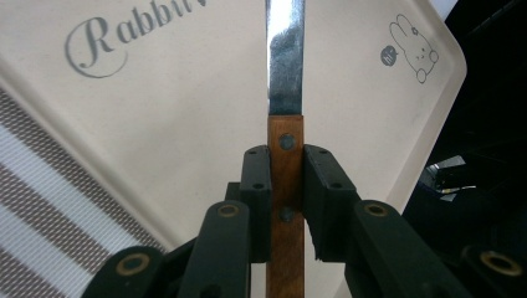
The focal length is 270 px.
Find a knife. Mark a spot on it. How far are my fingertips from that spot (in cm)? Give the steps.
Where the fingertips would meet: pixel (286, 167), depth ≈ 11.4 cm
Knife: pixel (282, 214), depth ≈ 9.4 cm
Ahead = object depth - fingertip depth = 9.4 - 11.4 = -2.0 cm
Right of the fingertips ≈ -0.3 cm
Down from the fingertips ≈ 1.5 cm
Straight-line distance = sqrt(ahead^2 + right^2 + down^2) = sqrt((-2.0)^2 + (-0.3)^2 + 1.5^2) = 2.5 cm
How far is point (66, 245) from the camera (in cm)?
12.2
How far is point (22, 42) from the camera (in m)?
0.133
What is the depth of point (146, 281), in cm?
4.9
